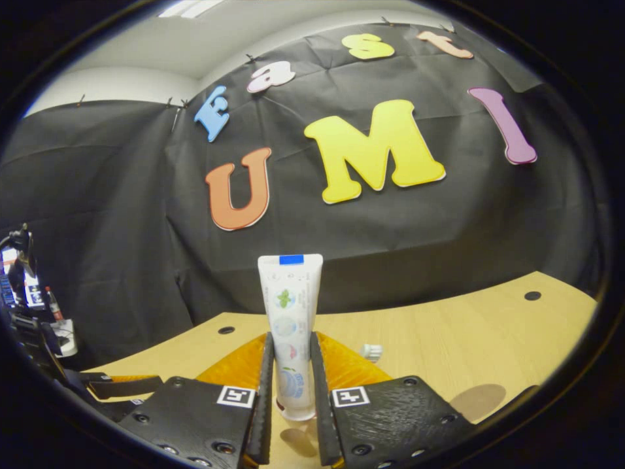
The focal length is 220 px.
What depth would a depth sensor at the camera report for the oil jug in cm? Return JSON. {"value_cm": null}
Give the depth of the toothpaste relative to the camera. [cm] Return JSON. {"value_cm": 11.6}
